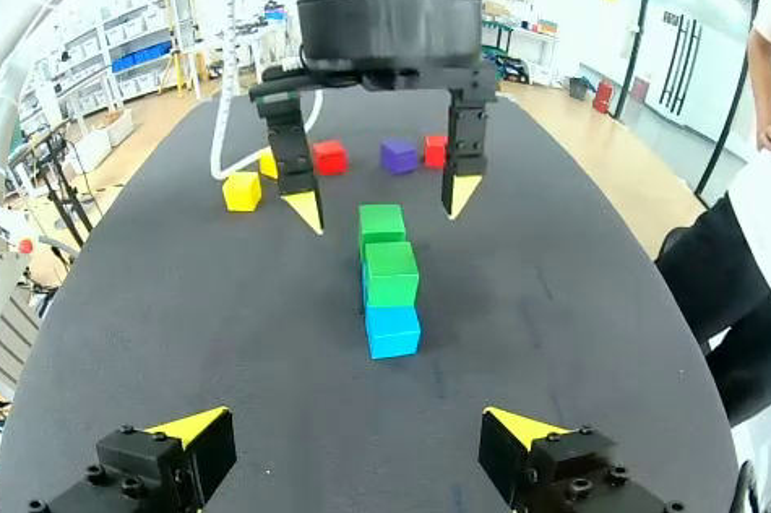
Filling the blank in 'the yellow cube at column 241, row 190 is to the ___ of the green cube at column 393, row 276', which word makes it false, right or left?
right

If the lens is focused on the red cube at column 331, row 158, should I tell the photographer to turn the focus nearer or farther to sharpen the green cube at column 393, row 276?
nearer

Suppose a robot drags the yellow cube at column 241, row 190 a little to the right. Relative to the image, is that away from the centre or toward the centre?
toward the centre

First claim: the red cube at column 331, row 158 is nearer the camera than the green cube at column 393, row 276. Second claim: the green cube at column 393, row 276 is nearer the camera than the red cube at column 331, row 158. Which is true, the second claim or the first claim?
the second claim

